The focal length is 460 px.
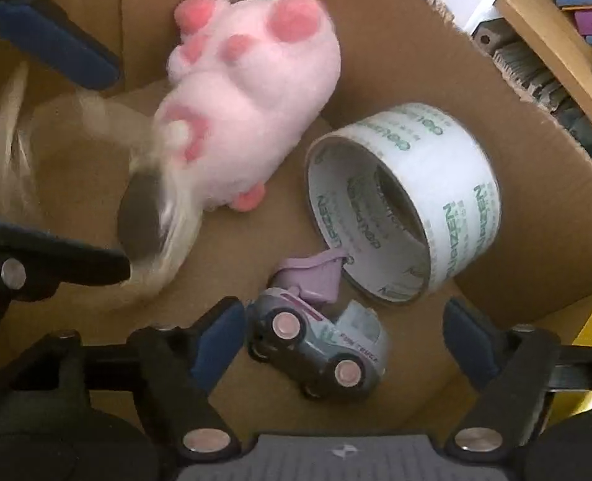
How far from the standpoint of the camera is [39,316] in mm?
194

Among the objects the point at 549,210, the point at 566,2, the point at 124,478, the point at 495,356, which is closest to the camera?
the point at 124,478

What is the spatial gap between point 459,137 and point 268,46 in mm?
86

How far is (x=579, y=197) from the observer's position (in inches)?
5.96

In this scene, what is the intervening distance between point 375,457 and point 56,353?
0.070m

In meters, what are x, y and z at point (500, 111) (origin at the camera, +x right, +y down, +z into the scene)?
(0.079, -0.049, 0.163)

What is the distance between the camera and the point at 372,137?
0.171 meters

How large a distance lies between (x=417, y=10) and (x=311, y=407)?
0.587 ft

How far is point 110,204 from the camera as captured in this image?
0.707 feet

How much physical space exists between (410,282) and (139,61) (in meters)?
0.179

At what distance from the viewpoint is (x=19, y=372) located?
77mm

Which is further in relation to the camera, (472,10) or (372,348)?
(472,10)

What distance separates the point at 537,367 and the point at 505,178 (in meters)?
0.115

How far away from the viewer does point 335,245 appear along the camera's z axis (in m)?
0.229

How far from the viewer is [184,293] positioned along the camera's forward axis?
0.210m

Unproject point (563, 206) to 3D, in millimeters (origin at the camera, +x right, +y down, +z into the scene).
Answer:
(103, -11, 159)

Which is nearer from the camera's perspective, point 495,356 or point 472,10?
point 495,356

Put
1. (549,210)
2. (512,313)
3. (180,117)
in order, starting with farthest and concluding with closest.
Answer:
(512,313)
(180,117)
(549,210)

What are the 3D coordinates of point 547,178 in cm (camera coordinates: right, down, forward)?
(9.7, -2.3, 15.9)

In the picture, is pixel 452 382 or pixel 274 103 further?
pixel 452 382

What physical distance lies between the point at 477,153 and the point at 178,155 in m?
0.122

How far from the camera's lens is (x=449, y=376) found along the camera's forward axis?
8.62 inches

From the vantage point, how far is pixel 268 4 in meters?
0.190
